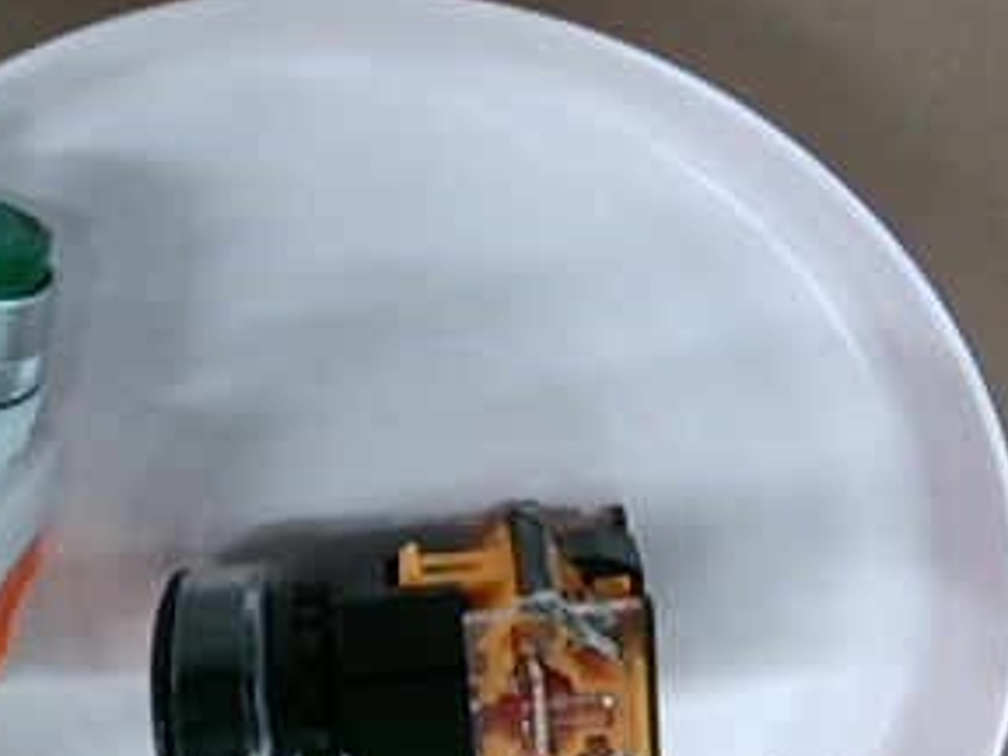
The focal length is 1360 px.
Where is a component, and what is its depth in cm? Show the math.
Pixel: (474, 666)
Opposite edges: (152, 690), (651, 661)
Apparent size = √((651 - 152)² + (690 - 661)²) = 500 px
Actual size ≈ 6.7 cm
Depth = focal length × actual size / apparent size = 1360 × 6.7 / 500 = 18.2 cm
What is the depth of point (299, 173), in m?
0.186
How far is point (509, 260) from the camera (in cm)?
19.0
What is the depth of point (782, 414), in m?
0.196
